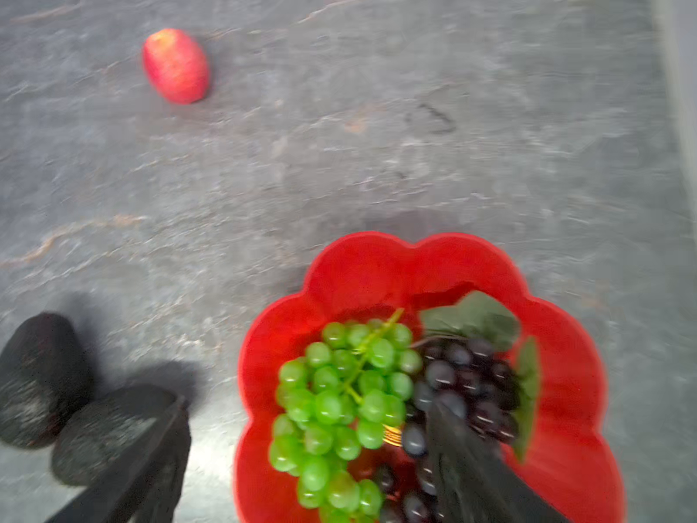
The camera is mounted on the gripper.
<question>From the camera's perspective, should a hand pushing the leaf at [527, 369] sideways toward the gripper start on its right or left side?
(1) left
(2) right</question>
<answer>2</answer>
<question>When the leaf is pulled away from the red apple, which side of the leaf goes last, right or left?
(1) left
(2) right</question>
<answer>1</answer>
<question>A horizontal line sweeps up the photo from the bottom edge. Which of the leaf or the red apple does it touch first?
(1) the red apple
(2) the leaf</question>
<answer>2</answer>
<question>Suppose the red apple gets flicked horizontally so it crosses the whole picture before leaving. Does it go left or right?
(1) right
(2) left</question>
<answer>1</answer>
